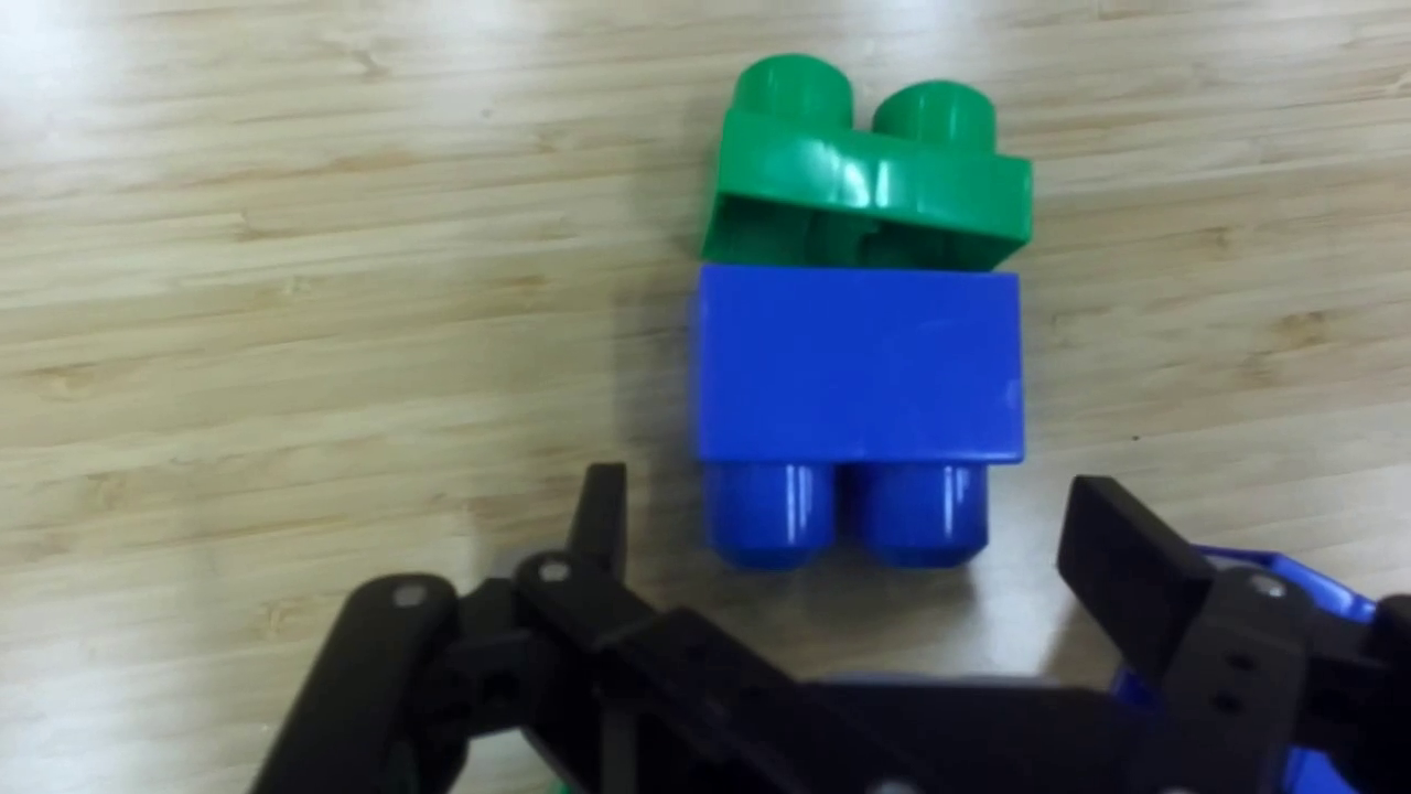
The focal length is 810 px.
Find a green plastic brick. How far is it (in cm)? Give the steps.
Pixel: (894, 196)
Endpoints: (718, 156), (1031, 170)
Span in the image = sqrt((1031 - 718)**2 + (170 - 156)**2) = 313 px
Real span ~ 6.1 cm
Distance = focal length * real span / span in the image = 810 * 6.1 / 313 = 15.8 cm
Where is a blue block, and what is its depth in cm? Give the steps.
Pixel: (860, 376)
Endpoints: (697, 416), (1022, 416)
Span in the image = 1022 - 697 = 325 px
Real span ~ 6.3 cm
Distance = focal length * real span / span in the image = 810 * 6.3 / 325 = 15.7 cm
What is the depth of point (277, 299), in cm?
17.2
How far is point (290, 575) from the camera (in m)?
0.168
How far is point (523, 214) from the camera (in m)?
0.179
